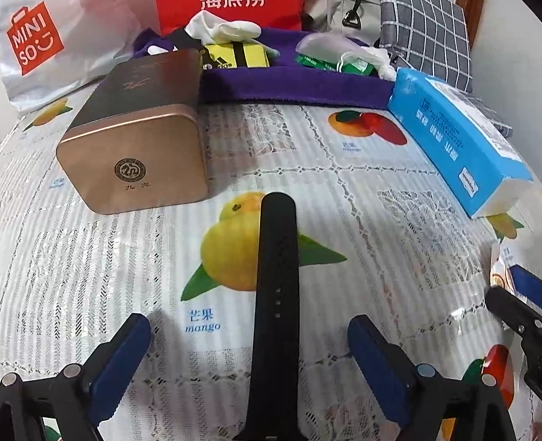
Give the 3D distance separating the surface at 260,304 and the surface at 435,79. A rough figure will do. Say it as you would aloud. Twenty-eight centimetres.
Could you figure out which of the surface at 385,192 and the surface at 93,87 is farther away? The surface at 93,87.
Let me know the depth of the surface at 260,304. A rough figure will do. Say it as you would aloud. Eleven centimetres.
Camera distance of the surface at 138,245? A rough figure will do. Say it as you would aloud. Thirteen centimetres.
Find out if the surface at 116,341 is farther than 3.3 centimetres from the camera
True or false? True.
